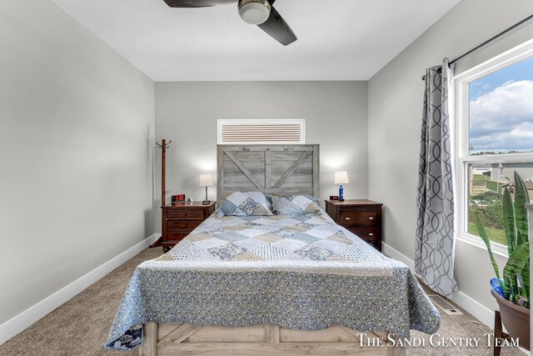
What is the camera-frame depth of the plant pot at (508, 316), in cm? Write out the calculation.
Opposite edges: (491, 289), (529, 350)
Physical span parallel to the image plane: about 37.3 cm
Apparent span = sqrt((529 - 491)^2 + (350 - 289)^2) = 72 px
Focal length: about 250 px
Depth = focal length * physical span / apparent span = 250 * 37.3 / 72 = 129.5 cm
